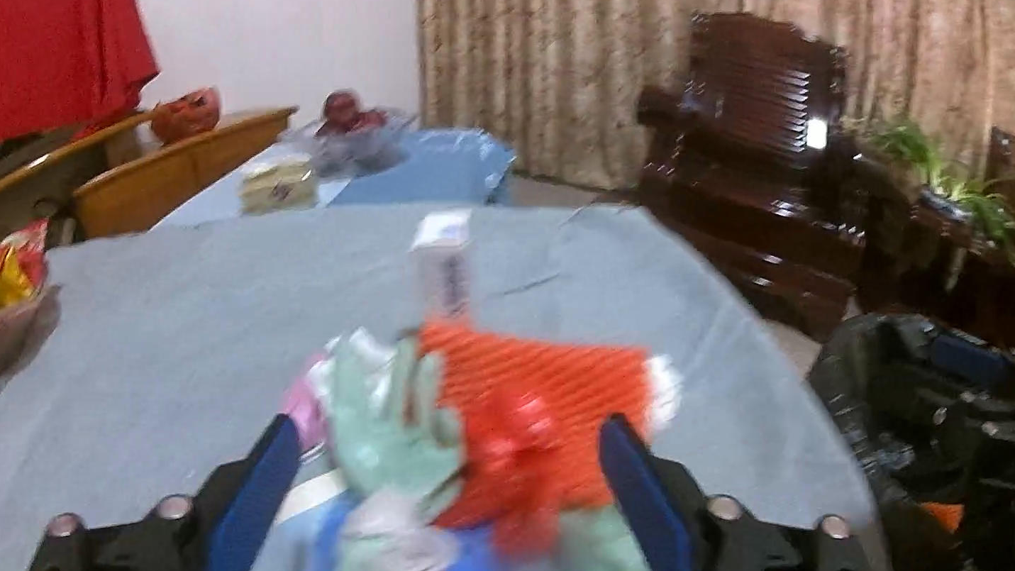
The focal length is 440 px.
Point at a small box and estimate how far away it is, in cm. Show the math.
Location: (441, 240)
Opposite edges: (416, 263), (468, 264)
Size in pixels = sqrt((468 - 416)^2 + (264 - 263)^2) = 52 px
Actual size: about 3.0 cm
Depth = focal length * actual size / size in pixels = 440 * 3.0 / 52 = 25.4 cm
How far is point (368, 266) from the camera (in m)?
0.459
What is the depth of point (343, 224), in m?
0.547
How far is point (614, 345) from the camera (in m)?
0.327
